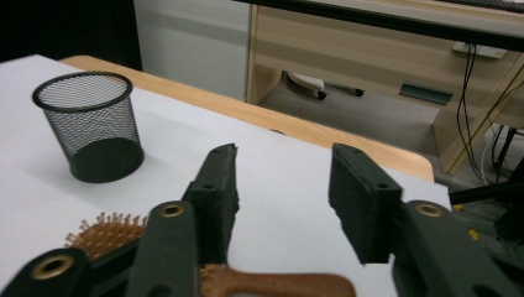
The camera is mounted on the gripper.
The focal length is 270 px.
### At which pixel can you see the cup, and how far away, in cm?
(93, 126), 26.5 centimetres

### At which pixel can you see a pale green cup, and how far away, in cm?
I can't see the pale green cup here.

